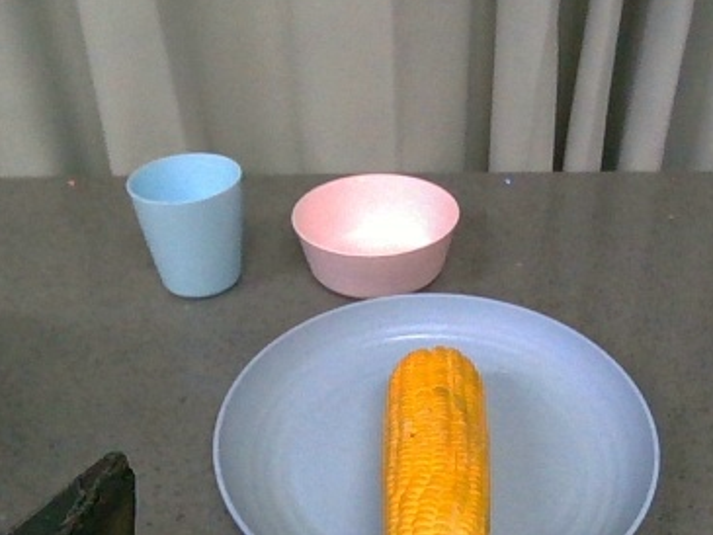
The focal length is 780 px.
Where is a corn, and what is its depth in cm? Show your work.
Location: (434, 409)
Edge pixels: (383, 480), (489, 480)
Size in pixels = 489 − 383 = 106 px
Real size ≈ 4.6 cm
Depth = focal length × real size ÷ size in pixels = 780 × 4.6 ÷ 106 = 33.8 cm
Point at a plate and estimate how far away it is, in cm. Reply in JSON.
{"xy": [573, 438], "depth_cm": 41.7}
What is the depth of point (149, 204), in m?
0.501
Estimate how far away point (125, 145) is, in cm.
71.1
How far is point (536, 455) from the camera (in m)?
0.411
